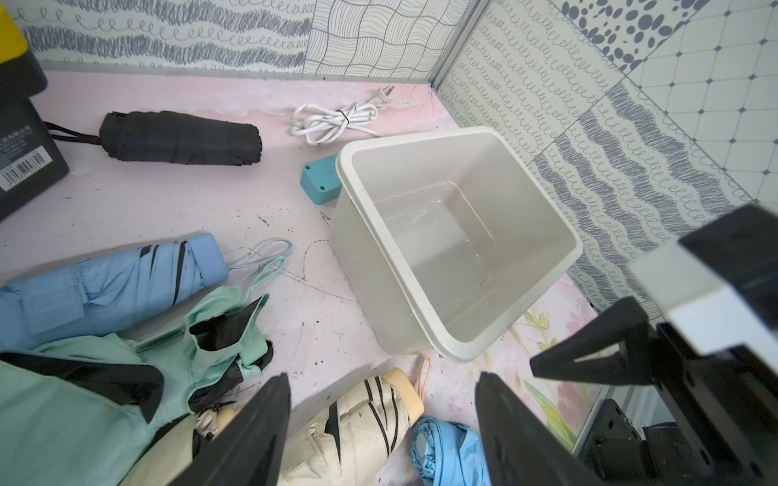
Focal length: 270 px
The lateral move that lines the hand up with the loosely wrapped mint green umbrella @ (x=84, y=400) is 0.176 meters left.
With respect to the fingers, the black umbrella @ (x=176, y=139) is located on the left.
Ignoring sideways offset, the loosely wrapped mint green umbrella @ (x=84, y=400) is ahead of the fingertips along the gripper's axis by 0.040 meters.
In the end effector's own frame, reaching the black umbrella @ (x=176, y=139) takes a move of 0.234 meters left, 0.040 meters up and 0.259 meters forward.
